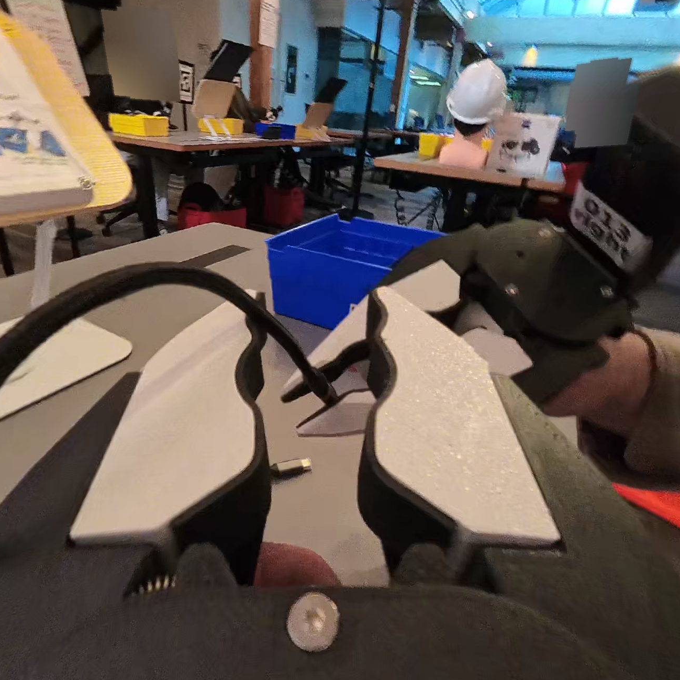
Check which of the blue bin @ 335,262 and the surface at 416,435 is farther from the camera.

The more distant is the blue bin @ 335,262.

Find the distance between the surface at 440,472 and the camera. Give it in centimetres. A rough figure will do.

Roughly 7 centimetres.

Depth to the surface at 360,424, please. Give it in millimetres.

Depth: 177 millimetres.

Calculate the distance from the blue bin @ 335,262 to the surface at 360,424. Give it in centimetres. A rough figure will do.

approx 34 centimetres

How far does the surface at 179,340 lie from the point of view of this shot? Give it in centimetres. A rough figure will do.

10 centimetres or so.

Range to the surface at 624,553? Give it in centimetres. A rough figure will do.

It's roughly 6 centimetres from the lens.

